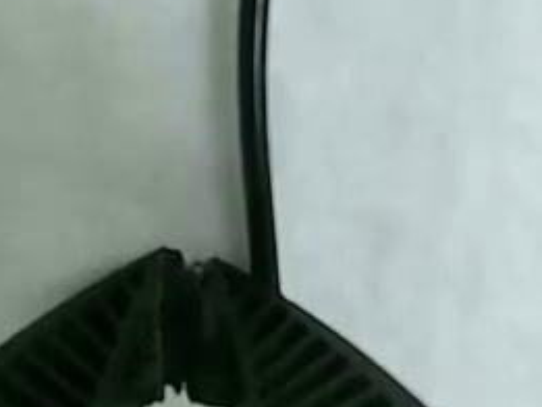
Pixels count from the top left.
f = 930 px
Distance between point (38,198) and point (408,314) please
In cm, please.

The distance is about 5.7 cm.

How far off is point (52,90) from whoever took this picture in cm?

That's 12.0 cm.

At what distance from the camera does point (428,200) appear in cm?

13.5 cm from the camera.

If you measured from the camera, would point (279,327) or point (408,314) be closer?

Point (279,327) is closer to the camera.

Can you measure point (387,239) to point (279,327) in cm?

I get 2.9 cm.

